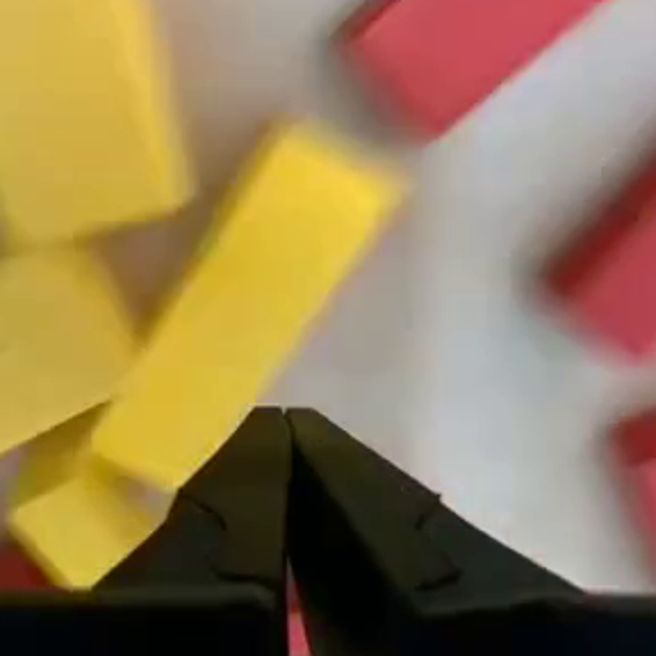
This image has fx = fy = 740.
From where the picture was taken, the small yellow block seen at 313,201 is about 13 cm away.
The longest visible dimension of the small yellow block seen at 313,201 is 7 cm.
